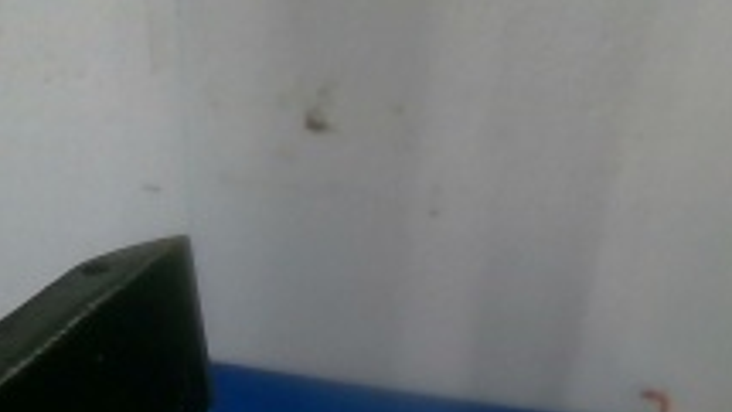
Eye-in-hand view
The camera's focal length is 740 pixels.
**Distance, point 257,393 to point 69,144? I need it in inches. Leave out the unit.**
3.8

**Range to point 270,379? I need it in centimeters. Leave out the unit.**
24.7

